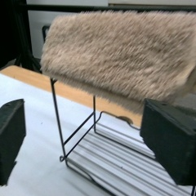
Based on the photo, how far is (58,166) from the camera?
0.34m

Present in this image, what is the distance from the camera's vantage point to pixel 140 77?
0.13 m

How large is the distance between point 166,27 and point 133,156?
0.29 meters

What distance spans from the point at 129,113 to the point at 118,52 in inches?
14.60

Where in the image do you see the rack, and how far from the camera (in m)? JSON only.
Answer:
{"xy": [123, 157], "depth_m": 0.363}

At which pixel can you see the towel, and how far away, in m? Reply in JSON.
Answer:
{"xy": [126, 52], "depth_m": 0.135}

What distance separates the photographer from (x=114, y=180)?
0.32 meters

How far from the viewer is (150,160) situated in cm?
36.0

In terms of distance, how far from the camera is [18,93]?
0.53 metres

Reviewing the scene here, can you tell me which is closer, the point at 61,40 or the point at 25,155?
the point at 61,40

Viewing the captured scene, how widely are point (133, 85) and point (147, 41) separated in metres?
0.03

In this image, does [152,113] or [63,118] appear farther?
[63,118]

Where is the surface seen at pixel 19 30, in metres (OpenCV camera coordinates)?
(-0.700, -0.605, 1.490)

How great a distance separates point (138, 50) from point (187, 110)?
142.2 centimetres

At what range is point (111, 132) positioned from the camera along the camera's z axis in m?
0.41

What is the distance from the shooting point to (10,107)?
0.265ft

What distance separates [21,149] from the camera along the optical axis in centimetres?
36.5

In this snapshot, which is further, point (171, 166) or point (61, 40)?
point (61, 40)

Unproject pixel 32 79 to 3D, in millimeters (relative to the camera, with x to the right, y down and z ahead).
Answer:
(-242, -68, 628)
